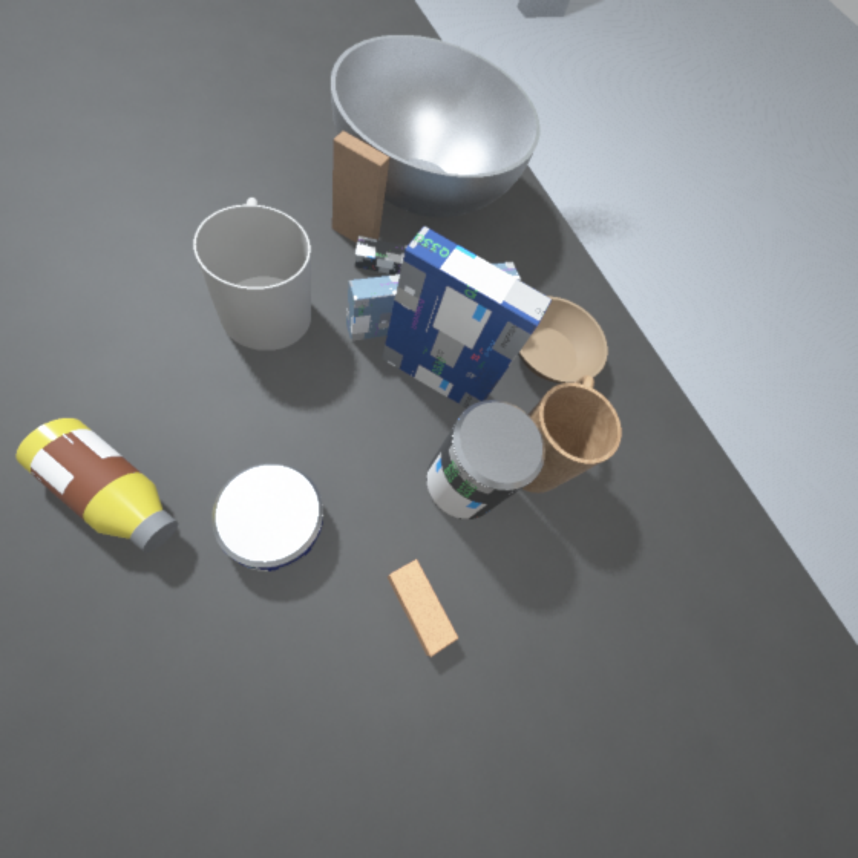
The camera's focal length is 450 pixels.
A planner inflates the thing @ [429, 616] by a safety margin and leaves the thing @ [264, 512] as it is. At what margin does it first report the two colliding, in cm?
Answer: 6.7
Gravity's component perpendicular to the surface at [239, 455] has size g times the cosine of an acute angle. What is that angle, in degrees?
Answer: 0
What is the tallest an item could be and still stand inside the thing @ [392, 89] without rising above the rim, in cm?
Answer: 10.5
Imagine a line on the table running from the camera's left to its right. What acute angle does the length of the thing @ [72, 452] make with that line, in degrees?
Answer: 37
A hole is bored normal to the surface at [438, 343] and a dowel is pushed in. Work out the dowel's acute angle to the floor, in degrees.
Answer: 0
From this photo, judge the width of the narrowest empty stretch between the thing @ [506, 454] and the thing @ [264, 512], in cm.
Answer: 9.7
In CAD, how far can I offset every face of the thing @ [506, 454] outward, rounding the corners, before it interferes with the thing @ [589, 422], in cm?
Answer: 0.8
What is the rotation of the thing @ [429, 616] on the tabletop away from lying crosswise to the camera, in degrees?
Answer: 60
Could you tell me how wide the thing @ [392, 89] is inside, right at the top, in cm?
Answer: 22.6
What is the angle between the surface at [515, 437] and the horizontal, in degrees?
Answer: 0
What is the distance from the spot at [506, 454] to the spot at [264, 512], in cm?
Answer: 19.6
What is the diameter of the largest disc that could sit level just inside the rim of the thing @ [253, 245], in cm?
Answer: 9.1
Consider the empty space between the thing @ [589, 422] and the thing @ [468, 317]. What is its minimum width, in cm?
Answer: 3.9
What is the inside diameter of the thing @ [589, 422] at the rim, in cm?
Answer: 6.8
